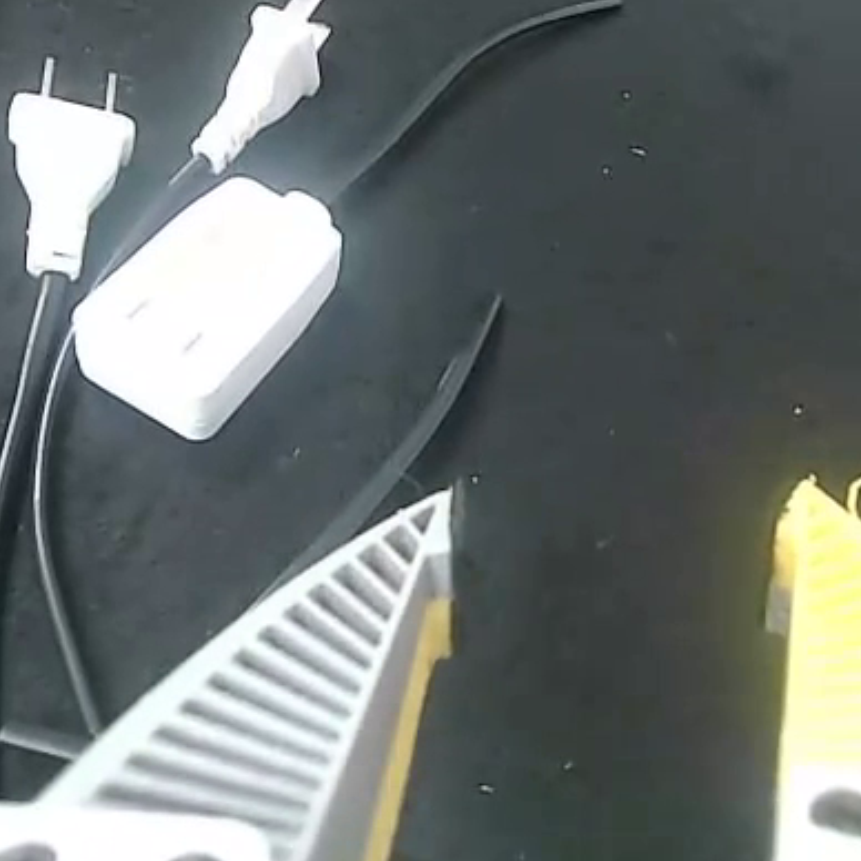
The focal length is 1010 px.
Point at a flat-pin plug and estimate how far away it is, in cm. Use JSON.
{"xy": [269, 69], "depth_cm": 22.9}
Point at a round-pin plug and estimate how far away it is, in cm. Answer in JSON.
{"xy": [67, 163], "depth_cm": 20.8}
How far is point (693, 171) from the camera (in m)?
0.268
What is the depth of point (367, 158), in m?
0.240
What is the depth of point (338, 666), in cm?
9.3
